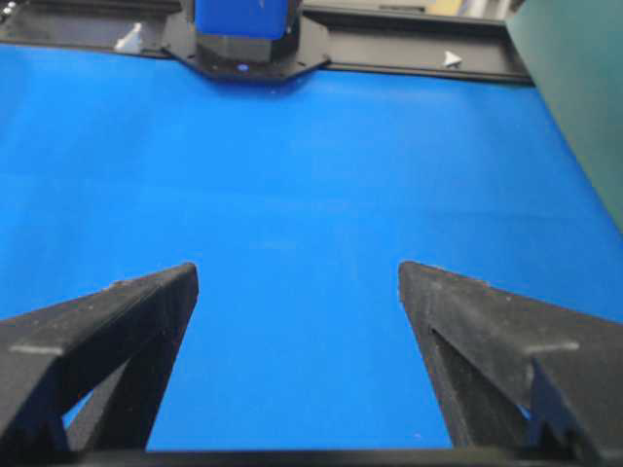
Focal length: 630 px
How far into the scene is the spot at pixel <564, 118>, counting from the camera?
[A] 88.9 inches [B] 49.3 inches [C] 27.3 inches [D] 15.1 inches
C
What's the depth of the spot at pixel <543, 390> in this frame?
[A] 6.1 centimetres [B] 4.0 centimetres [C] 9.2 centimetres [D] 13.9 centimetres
C
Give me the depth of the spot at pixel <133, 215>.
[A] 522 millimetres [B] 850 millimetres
A
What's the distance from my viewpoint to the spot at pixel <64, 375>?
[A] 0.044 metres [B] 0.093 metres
B
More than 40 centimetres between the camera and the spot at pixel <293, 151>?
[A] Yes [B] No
A
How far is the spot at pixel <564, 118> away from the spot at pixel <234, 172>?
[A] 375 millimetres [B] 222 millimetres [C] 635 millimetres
A
